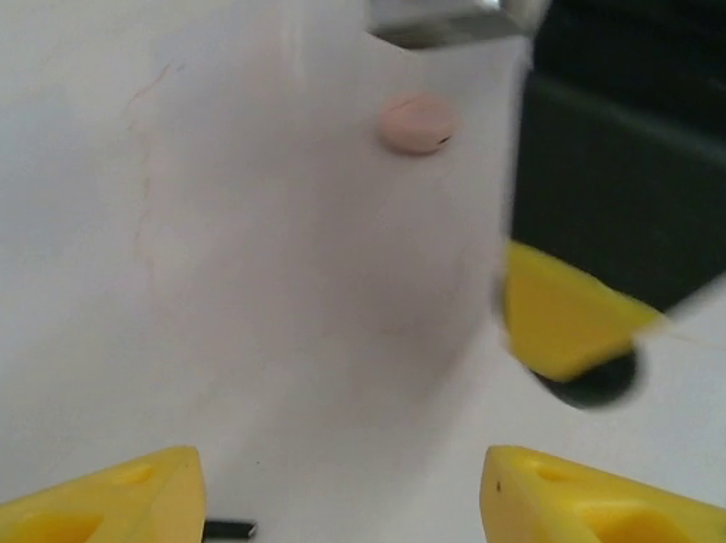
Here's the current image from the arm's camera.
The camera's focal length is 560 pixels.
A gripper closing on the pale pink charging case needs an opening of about 1.9 in.
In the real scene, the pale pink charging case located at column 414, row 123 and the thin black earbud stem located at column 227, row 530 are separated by 9.7 in, point to point.
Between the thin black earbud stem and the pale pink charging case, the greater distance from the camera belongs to the pale pink charging case.
